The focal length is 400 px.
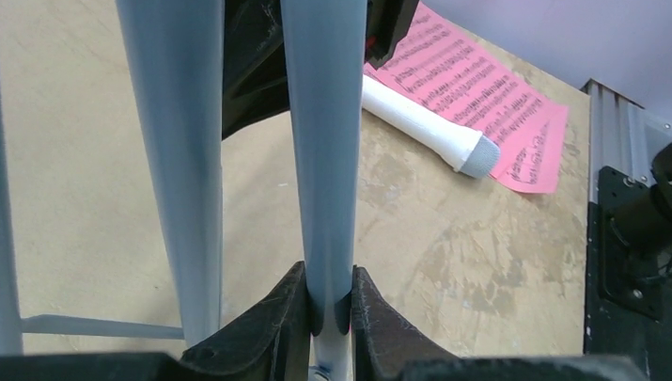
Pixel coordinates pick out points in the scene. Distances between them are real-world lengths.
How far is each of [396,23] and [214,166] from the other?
0.088m

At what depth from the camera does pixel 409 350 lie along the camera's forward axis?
74mm

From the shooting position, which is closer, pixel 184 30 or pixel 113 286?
pixel 184 30

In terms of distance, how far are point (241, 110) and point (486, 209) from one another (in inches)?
13.22

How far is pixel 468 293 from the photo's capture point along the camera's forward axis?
36.8cm

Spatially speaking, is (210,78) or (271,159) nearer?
(210,78)

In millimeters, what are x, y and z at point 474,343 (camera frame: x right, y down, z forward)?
(121, 134, 341)

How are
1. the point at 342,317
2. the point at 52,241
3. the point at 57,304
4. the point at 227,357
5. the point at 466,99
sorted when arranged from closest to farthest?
the point at 227,357, the point at 342,317, the point at 57,304, the point at 52,241, the point at 466,99

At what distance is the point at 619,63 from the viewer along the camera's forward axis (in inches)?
23.76

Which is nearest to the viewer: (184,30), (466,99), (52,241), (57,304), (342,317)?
(184,30)

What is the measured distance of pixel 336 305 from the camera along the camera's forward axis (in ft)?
0.385

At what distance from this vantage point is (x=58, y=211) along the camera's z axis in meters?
0.319

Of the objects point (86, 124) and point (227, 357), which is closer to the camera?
point (227, 357)

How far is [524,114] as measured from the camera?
0.548 meters

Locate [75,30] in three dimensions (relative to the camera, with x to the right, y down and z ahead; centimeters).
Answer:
(-26.5, -16.3, 42.7)

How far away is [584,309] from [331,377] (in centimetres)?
36.4

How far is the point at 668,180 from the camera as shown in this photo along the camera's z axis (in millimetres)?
377

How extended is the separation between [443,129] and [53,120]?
0.367 meters

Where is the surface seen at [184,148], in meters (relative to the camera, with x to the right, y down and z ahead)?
(-0.040, -0.011, 0.108)

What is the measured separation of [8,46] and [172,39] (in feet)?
1.371

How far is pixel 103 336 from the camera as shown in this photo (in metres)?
0.278

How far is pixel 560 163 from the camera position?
1.661 feet

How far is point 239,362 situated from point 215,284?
79 mm
